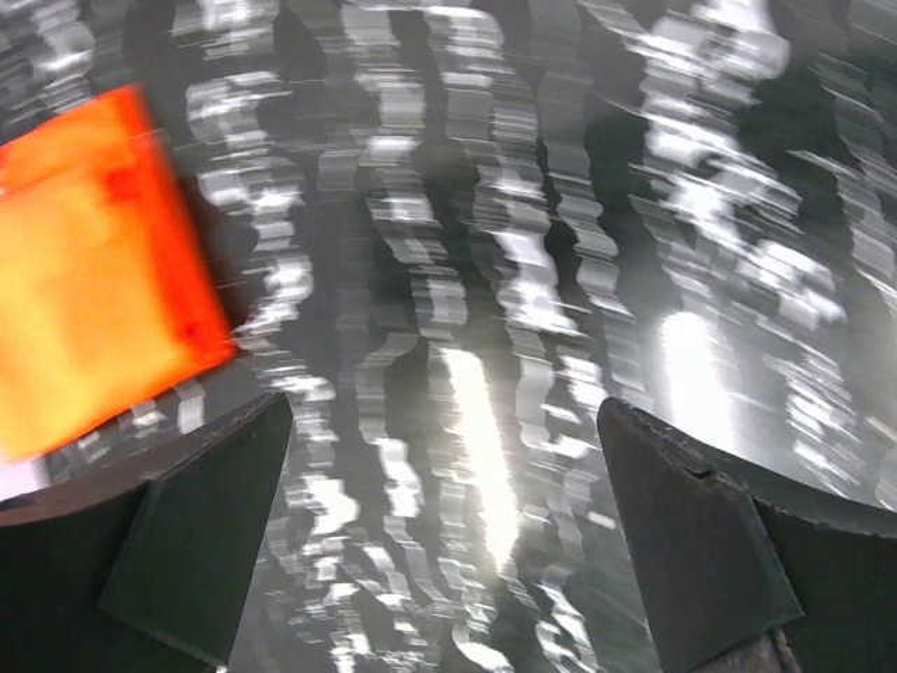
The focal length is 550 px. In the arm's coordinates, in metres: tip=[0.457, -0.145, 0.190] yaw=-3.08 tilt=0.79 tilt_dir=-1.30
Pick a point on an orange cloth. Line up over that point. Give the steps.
Orange cloth: at (114, 316)
Going straight down, the gripper lands at: (511, 347)
Gap right in the picture: about -0.236 m
Gap up in the picture: about 0.016 m
Picture right, in the arm's axes = (cos(yaw), sin(yaw)) = (cos(-3.08), sin(-3.08)) = (-0.998, -0.062)
Picture up, in the arm's axes = (-sin(yaw), cos(yaw)) = (0.062, -0.998)
Move = gap right * picture right + gap up * picture up = -0.236 * (-0.998, -0.062) + 0.016 * (0.062, -0.998) = (0.237, -0.001) m
New position = tip + move = (0.457, -0.145) + (0.237, -0.001) = (0.694, -0.146) m
Length of the move = sqrt(0.237^2 + (-0.001)^2) = 0.237 m
Lined up before the move (within 0.02 m)? 0.237 >= 0.02, so no
